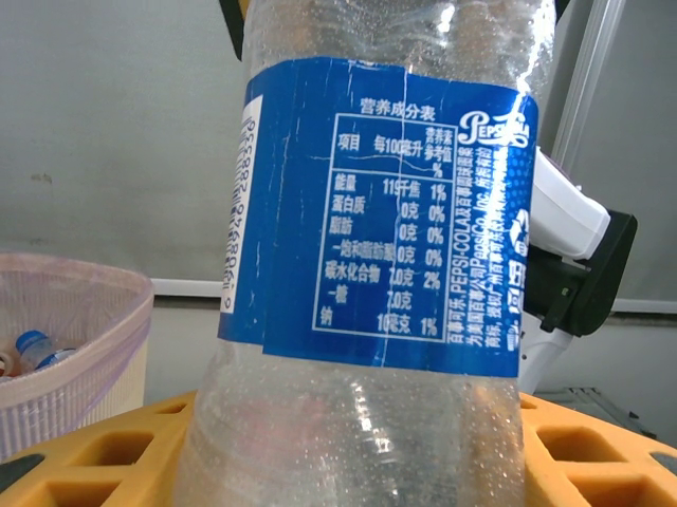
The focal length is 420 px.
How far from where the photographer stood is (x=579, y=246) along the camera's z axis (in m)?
0.377

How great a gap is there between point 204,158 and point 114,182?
5.61 inches

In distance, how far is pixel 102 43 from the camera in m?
0.582

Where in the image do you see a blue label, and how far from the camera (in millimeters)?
[381,222], 54 millimeters

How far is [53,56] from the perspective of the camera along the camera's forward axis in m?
0.576

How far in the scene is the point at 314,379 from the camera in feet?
0.173

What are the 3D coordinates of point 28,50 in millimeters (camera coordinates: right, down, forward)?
(-421, -281, 568)

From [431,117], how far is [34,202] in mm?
748

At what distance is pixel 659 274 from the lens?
0.867 m

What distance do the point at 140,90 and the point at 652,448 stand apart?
27.37 inches

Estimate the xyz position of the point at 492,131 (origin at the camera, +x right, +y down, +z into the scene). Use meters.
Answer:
(0.022, -0.017, 0.056)

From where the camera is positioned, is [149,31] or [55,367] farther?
[149,31]

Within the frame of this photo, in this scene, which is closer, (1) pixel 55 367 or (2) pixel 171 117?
(1) pixel 55 367

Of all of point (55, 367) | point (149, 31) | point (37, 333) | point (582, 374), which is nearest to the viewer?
point (55, 367)

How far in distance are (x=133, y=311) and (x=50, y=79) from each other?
0.411m

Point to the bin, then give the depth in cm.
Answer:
(63, 338), 50.5 cm

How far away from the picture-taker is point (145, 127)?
0.627 metres

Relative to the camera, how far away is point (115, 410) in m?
0.405

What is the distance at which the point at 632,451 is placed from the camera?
6.3cm
